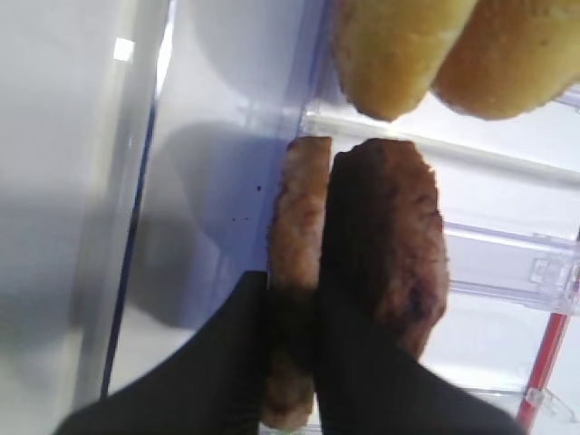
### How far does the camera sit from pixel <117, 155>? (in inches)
6.9 inches

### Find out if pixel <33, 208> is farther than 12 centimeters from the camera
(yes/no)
yes

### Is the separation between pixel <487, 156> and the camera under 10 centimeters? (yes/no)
no

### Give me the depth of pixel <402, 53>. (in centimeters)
10.9 centimeters

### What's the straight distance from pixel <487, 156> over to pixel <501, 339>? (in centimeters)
10.0 centimeters

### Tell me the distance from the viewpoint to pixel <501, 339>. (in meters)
0.238 meters

